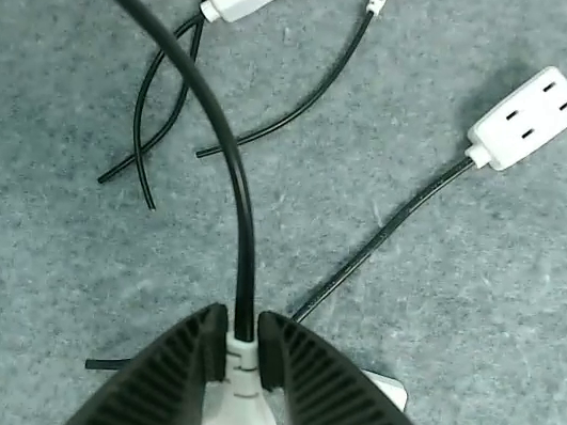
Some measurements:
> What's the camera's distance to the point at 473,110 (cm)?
Roughly 26.0 centimetres
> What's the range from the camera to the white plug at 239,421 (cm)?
Roughly 12.4 centimetres
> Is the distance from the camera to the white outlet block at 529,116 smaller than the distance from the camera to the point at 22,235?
Yes
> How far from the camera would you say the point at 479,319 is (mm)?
Roughly 250 millimetres
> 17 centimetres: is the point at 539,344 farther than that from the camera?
Yes
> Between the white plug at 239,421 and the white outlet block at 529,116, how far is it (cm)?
Roughly 20.1 centimetres
